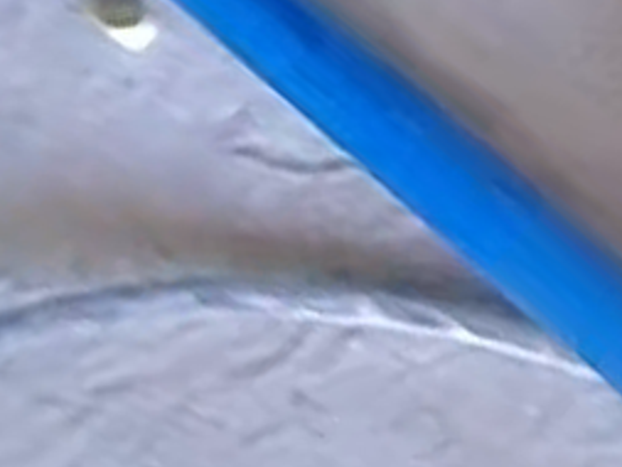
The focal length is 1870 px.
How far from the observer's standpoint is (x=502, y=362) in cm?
36.1

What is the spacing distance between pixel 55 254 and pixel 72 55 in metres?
0.04

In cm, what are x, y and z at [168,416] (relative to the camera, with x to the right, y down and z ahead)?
(-2.7, 3.5, 36.4)

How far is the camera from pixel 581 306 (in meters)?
0.35

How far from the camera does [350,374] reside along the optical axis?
363 mm

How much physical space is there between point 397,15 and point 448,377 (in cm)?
7.5

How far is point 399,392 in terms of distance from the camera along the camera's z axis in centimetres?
36.2

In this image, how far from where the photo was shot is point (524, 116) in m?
0.37

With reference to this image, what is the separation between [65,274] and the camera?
37.4 cm

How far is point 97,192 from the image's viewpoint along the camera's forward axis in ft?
1.24

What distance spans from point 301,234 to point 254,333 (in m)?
0.02

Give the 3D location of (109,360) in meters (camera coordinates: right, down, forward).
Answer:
(-0.039, 0.025, 0.366)

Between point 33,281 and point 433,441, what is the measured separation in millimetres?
86

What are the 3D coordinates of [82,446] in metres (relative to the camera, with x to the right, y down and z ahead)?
(-0.044, 0.041, 0.365)

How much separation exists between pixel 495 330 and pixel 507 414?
0.055 feet

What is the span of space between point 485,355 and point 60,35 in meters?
0.11

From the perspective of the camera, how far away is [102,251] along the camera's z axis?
373 mm

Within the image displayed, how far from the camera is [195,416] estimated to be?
0.36m
